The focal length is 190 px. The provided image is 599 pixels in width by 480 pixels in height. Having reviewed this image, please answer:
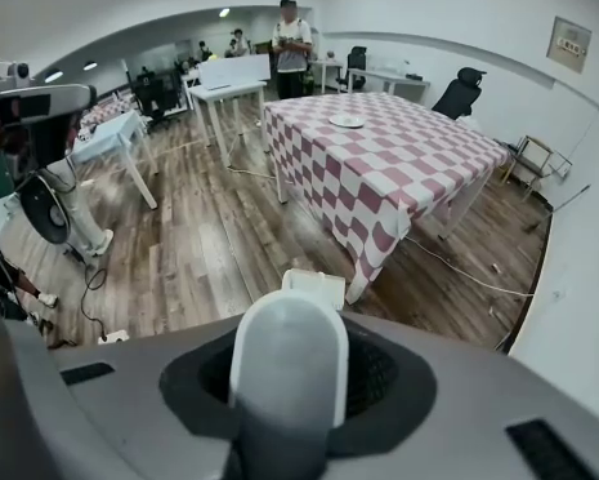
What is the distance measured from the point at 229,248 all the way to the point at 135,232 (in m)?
0.91

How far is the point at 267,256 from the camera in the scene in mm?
1229

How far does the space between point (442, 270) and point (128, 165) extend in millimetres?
2387

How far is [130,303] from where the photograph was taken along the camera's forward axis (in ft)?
3.33

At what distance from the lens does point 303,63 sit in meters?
1.68

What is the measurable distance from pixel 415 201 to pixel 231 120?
3.35 metres

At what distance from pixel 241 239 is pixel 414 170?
3.668ft

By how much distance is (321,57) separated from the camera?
144.04 inches

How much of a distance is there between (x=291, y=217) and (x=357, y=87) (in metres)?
3.54

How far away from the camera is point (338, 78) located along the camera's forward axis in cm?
317.1

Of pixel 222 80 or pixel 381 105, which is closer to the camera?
pixel 381 105

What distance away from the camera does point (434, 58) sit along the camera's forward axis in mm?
1811

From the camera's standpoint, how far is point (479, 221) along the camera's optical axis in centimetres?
133.7

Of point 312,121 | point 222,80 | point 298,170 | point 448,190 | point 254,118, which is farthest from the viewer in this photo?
point 254,118

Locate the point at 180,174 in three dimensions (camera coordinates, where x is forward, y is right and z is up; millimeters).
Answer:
(1847, -1287, 677)

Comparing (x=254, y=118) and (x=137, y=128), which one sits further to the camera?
(x=254, y=118)

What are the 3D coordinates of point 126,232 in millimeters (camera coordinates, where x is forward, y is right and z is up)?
(1367, -1484, 24)

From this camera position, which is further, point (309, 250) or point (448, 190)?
point (309, 250)

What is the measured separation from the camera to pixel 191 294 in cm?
107.5

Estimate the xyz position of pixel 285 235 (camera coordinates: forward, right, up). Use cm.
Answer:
(132.6, -9.7, 2.9)

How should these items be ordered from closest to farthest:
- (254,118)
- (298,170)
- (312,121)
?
(312,121)
(298,170)
(254,118)

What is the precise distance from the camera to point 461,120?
56.49 inches

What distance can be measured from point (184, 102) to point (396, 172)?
17.555 feet
